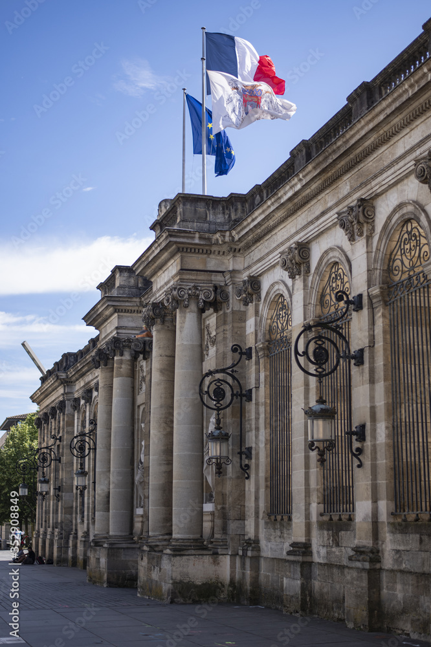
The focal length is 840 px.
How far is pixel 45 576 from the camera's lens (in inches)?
1459

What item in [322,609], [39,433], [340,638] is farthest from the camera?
[39,433]

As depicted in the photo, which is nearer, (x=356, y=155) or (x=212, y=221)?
(x=356, y=155)

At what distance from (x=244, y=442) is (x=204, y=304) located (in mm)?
4040

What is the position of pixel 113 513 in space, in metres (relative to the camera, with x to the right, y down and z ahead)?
(-3.74, 6.97, 30.73)

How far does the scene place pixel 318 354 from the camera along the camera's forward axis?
17.3 metres

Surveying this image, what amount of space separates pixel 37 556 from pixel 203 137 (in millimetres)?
38839

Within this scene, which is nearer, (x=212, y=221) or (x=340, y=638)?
(x=340, y=638)

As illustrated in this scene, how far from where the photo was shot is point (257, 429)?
22531 mm

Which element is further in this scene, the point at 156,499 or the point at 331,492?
the point at 156,499

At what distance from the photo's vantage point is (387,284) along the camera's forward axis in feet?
55.1

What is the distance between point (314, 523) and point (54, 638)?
6383 millimetres

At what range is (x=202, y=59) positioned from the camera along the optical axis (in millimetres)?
25203

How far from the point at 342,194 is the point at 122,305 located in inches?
598

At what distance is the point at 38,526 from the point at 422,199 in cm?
4937

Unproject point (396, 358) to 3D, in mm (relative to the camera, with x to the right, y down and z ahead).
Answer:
(3526, 675, 16328)

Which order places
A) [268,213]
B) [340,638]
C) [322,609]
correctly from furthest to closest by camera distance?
[268,213]
[322,609]
[340,638]

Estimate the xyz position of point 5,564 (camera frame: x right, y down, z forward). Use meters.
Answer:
(-12.40, 14.24, 49.47)

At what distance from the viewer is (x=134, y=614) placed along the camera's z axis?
64.3 ft

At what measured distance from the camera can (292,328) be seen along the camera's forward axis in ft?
67.4

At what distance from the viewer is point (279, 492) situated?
21.1 metres

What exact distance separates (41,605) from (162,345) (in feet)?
26.6

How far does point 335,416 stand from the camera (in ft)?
60.4
